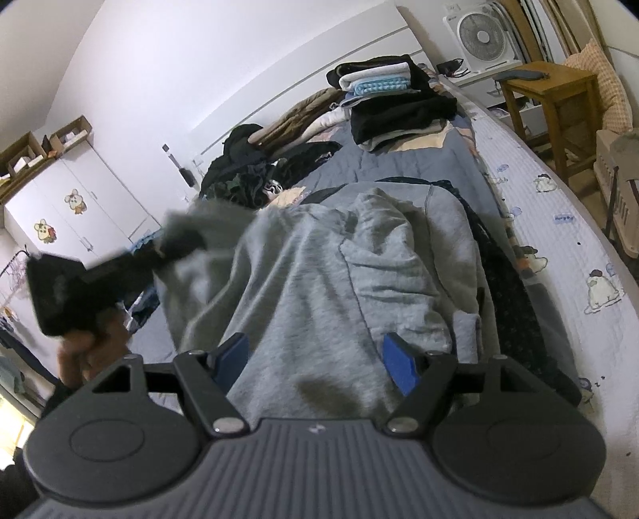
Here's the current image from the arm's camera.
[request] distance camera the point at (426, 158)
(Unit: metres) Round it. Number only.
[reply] 0.63
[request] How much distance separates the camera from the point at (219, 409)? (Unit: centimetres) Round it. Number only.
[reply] 6
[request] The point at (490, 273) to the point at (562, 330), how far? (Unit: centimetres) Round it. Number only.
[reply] 12
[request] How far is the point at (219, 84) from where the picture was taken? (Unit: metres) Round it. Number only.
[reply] 1.63
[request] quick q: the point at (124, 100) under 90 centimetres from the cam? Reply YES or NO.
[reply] NO
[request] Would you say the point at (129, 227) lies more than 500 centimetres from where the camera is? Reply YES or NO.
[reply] NO
